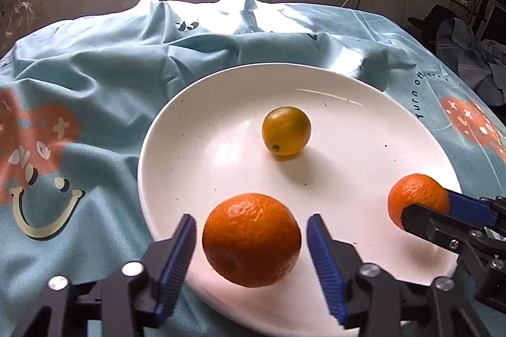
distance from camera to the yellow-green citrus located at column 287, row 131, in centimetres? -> Approx. 19.4 cm.
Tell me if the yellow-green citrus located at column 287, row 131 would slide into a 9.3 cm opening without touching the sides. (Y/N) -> Y.
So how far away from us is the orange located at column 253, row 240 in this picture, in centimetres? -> Approx. 9.9 cm.
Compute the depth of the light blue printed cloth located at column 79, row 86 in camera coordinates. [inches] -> Approx. 8.3 in.
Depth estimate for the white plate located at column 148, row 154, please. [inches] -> Approx. 6.6 in.
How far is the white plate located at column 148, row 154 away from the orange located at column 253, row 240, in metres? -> Approx. 0.102 m.
